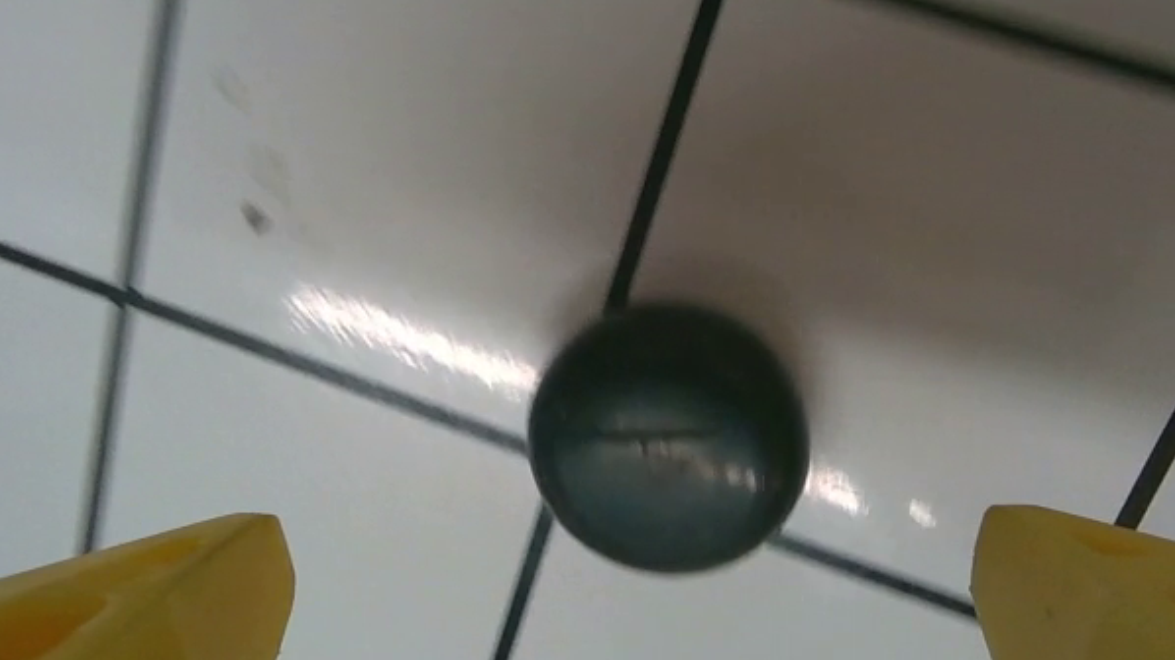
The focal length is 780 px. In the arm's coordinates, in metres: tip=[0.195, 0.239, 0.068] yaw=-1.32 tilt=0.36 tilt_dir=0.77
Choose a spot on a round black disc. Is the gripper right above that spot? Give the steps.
Round black disc: at (669, 437)
Where the gripper would land: (669, 434)
Error right in the picture: about 0.000 m
Error up in the picture: about -0.001 m
Picture right, in the arm's axes = (cos(yaw), sin(yaw)) = (cos(-1.32), sin(-1.32)) = (0.248, -0.969)
Picture up, in the arm's axes = (-sin(yaw), cos(yaw)) = (0.969, 0.248)
Move = error right * picture right + error up * picture up = 0.000 * (0.248, -0.969) + (-0.001) * (0.969, 0.248) = (-0.001, 0.000) m
Goal = tip + move = (0.195, 0.239) + (-0.001, 0.000) = (0.194, 0.239) m
Length of the move = sqrt((-0.001)^2 + 0.000^2) = 0.001 m
Lined up (within 0.02 m)? 0.001 < 0.02, so yes
